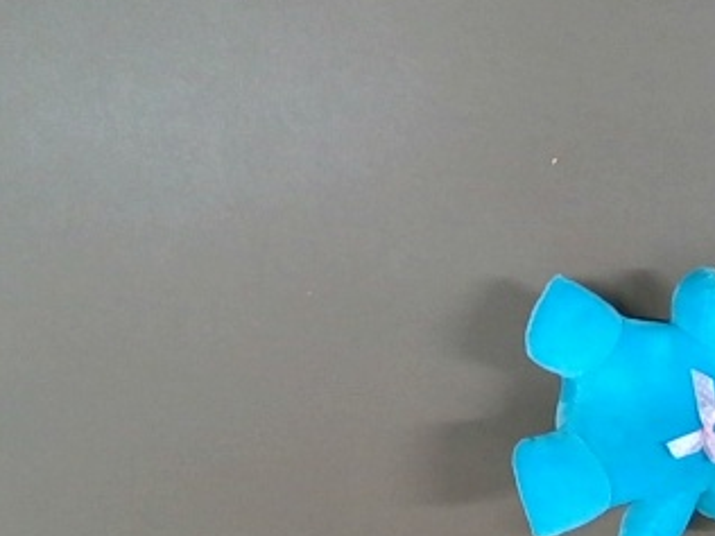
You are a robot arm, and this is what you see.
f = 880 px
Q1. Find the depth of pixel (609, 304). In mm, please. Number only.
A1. 553

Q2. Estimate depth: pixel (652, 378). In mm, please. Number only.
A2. 501

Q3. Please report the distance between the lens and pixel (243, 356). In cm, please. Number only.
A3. 56.2

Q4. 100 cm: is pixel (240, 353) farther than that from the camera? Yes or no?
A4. no

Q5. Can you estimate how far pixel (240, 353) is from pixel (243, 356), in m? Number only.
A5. 0.002

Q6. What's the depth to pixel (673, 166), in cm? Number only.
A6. 51.1

